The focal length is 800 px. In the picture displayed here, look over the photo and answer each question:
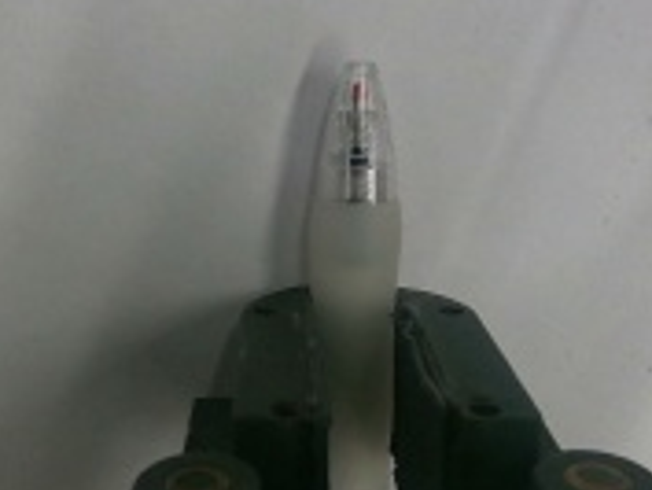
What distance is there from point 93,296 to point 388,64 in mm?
47

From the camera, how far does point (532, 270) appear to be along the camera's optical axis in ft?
0.400

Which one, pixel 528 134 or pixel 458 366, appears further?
pixel 528 134

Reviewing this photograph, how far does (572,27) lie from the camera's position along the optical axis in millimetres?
114

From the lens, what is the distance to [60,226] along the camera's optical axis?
0.307 feet

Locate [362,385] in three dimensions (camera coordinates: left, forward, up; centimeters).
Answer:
(-0.4, 8.8, -1.6)

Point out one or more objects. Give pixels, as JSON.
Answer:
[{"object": "clear gel pen", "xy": [351, 163]}]

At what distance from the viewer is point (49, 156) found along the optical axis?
91mm

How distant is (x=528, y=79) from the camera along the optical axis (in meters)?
0.113

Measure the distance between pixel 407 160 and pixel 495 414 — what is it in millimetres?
45

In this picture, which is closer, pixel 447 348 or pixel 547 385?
pixel 447 348

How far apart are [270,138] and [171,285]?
0.073 feet

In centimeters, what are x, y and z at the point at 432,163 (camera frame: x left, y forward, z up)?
(-1.4, 11.1, 1.1)

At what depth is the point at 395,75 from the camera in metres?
0.105

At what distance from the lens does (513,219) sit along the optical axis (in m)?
0.118

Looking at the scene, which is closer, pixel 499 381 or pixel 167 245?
pixel 499 381

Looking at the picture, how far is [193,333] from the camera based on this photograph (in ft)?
0.339

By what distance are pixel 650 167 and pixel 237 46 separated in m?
0.067
